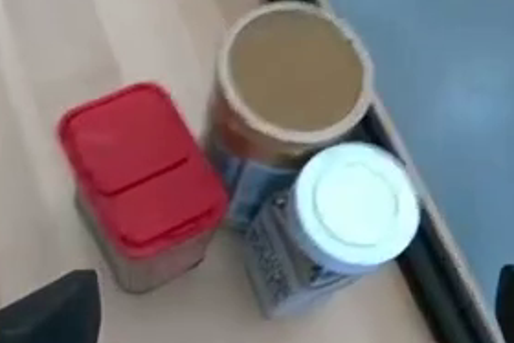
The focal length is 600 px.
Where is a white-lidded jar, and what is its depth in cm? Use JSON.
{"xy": [333, 228], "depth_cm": 20.0}
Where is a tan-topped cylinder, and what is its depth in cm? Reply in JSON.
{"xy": [292, 98], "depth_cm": 21.4}
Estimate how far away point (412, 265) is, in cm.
31.1
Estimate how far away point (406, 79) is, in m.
1.466
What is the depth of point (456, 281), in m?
0.303
